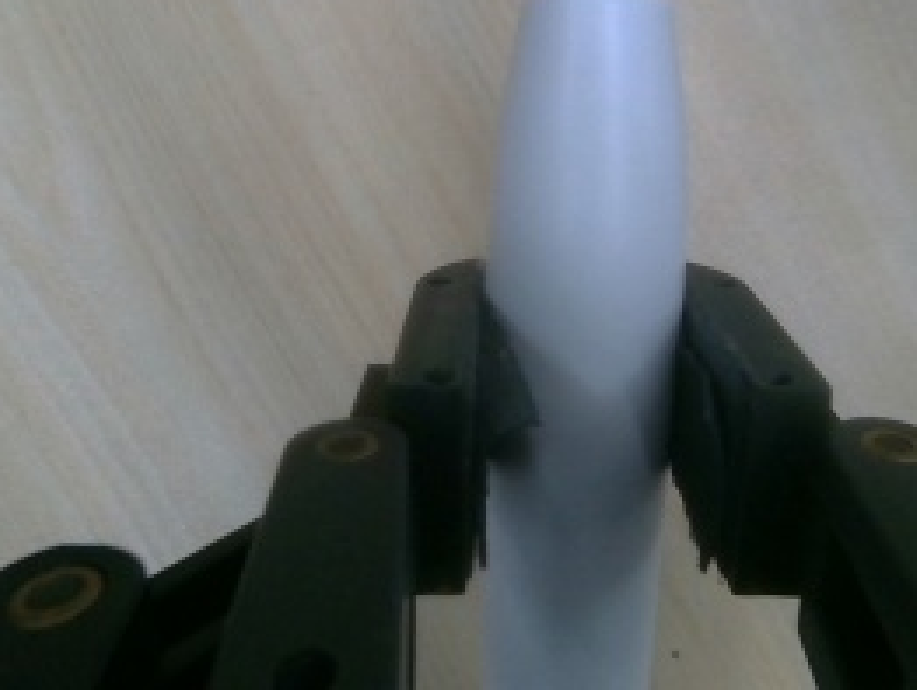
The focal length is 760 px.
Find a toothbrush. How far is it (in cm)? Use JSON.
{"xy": [589, 180], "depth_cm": 8.3}
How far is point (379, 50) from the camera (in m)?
0.141
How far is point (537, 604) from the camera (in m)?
0.095
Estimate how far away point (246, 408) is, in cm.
14.7
